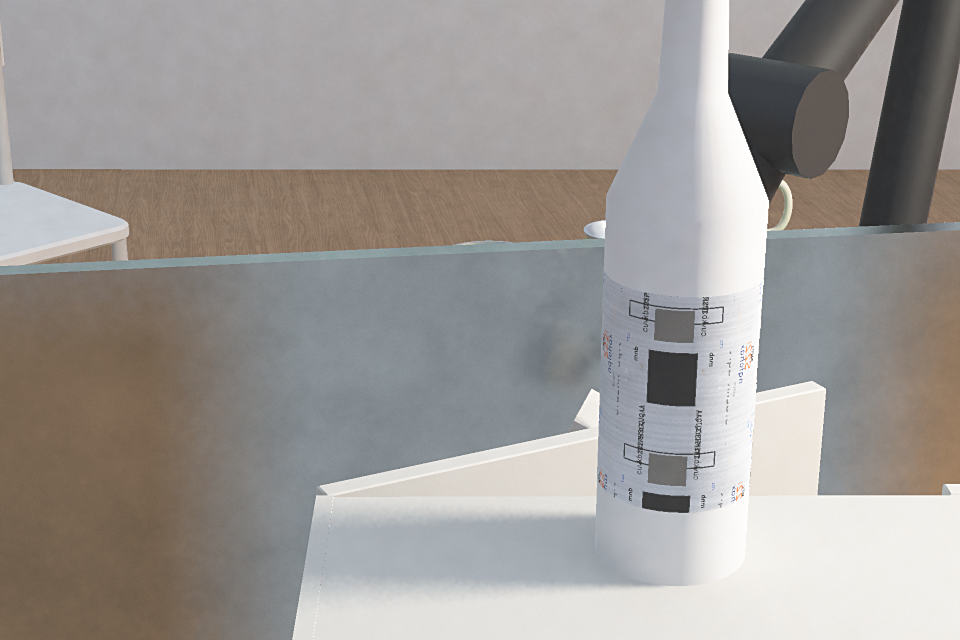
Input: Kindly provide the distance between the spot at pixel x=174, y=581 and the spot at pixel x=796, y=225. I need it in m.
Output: 3.55
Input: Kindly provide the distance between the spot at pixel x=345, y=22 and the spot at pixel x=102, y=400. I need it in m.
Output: 3.87
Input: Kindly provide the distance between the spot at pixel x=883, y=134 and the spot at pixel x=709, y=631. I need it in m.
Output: 0.81
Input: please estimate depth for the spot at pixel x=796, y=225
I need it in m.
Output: 4.65
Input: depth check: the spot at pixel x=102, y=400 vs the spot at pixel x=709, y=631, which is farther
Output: spot at pixel x=102, y=400
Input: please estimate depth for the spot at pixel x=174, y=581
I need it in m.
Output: 1.31
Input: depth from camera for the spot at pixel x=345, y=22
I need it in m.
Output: 5.01
